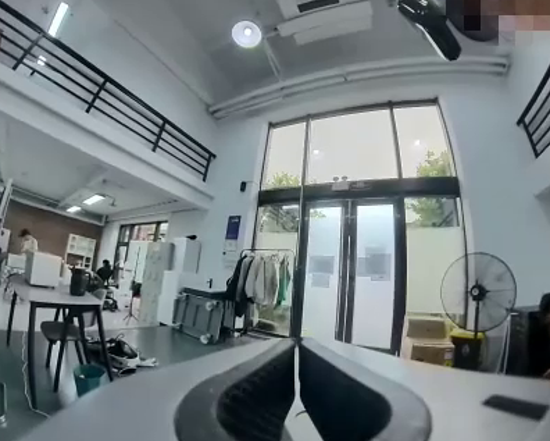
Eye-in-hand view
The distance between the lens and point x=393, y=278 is 264.2 cm.
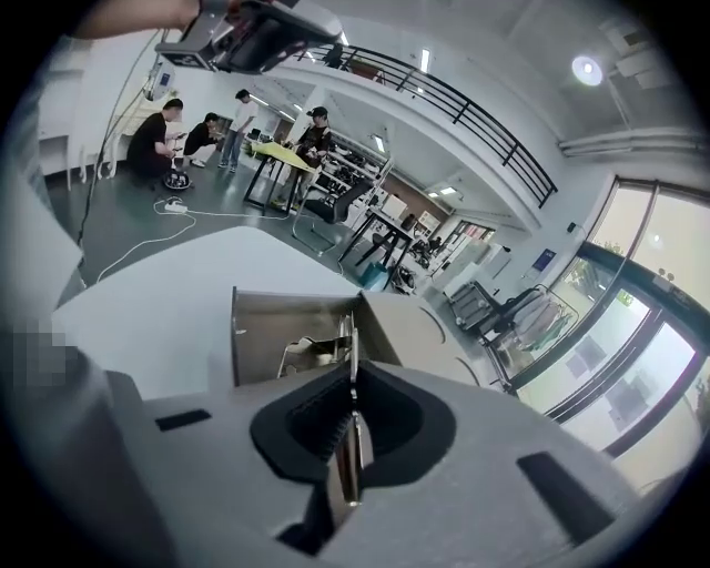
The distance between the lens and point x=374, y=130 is 391.4 cm.
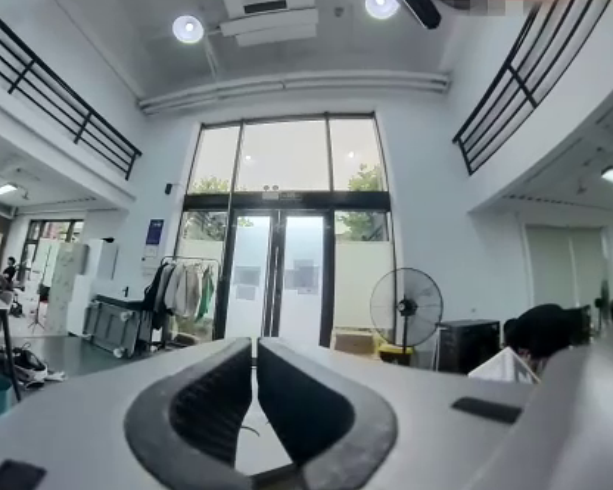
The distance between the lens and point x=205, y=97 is 333.5 cm.
